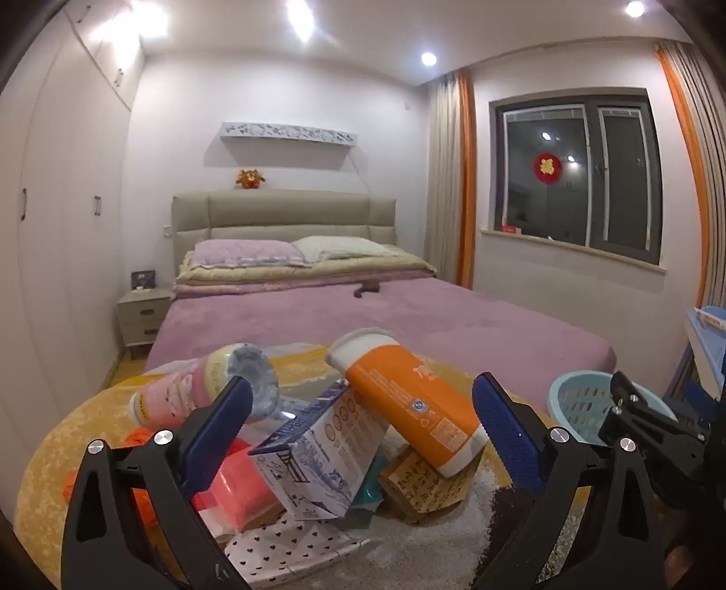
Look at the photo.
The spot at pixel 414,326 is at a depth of 41 in.
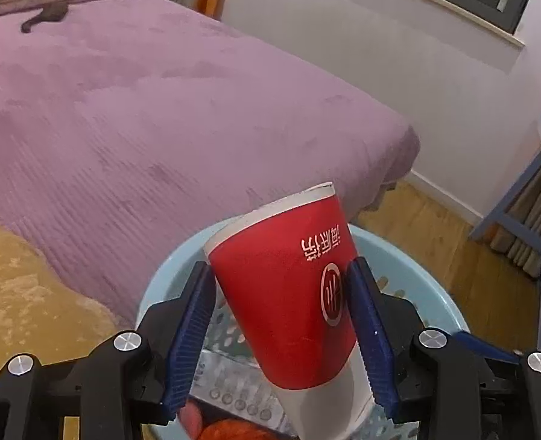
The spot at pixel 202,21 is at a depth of 53 in.
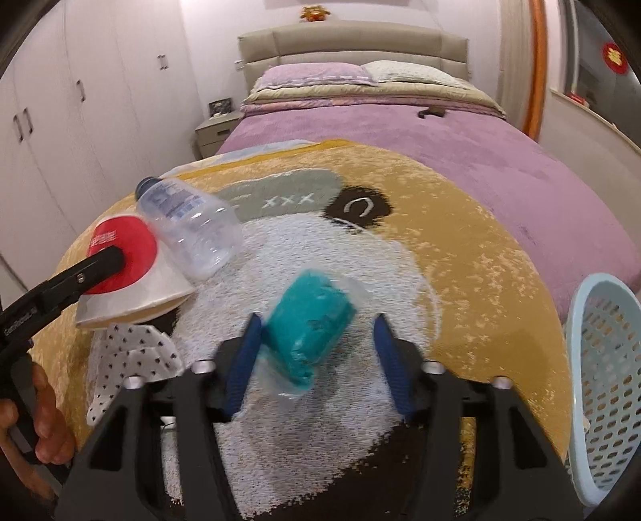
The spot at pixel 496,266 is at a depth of 6 in.
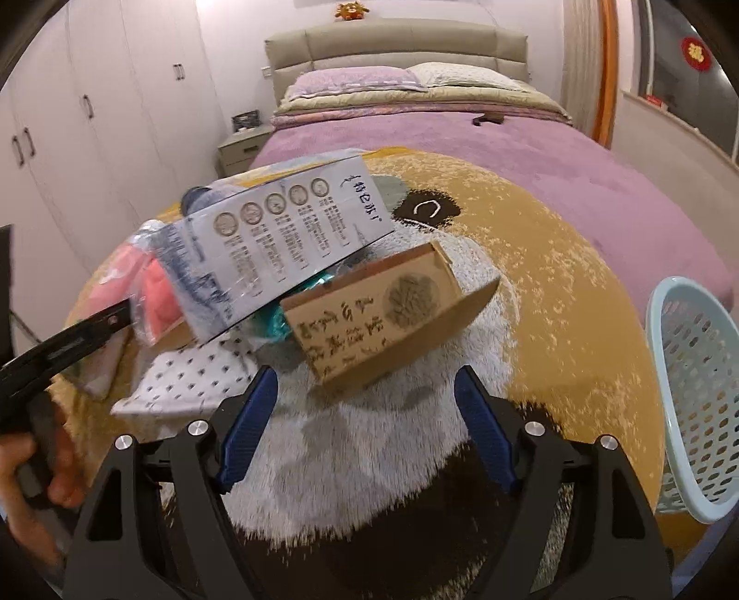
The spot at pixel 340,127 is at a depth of 43 in.
